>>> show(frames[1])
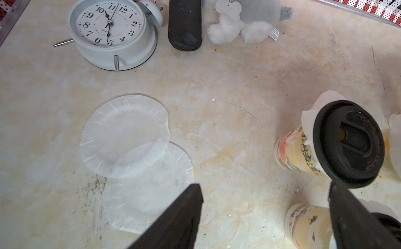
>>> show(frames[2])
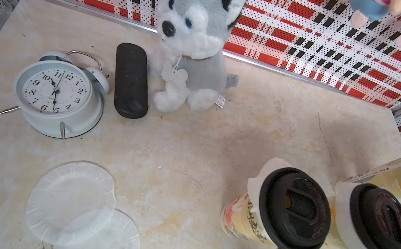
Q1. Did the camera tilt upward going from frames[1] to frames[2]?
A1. yes

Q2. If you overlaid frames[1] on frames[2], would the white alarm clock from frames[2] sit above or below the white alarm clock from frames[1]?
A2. below

